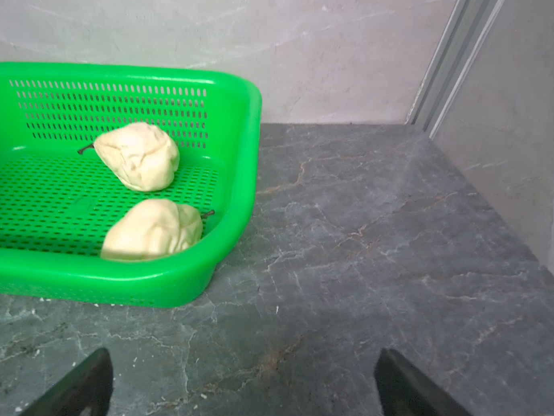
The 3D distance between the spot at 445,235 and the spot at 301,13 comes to 31.4 cm.
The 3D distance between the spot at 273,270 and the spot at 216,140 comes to 17.4 cm.
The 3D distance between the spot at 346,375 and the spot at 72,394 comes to 17.7 cm.
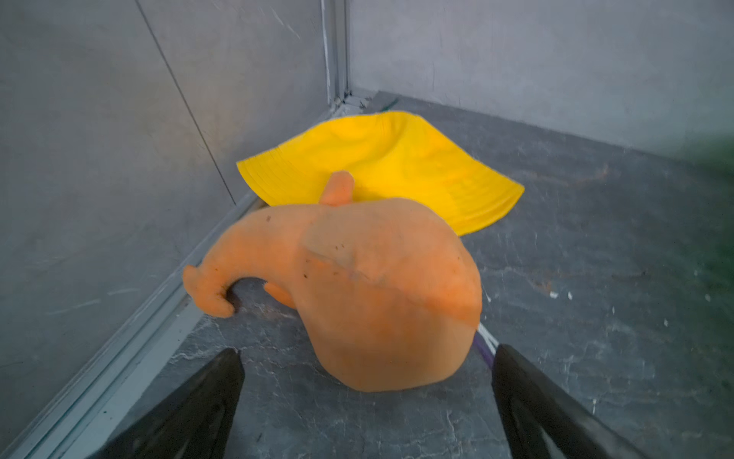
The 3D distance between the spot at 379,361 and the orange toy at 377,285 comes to 3.7 cm.
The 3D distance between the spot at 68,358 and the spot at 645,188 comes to 59.2 cm.
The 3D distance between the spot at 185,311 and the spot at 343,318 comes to 15.7 cm.
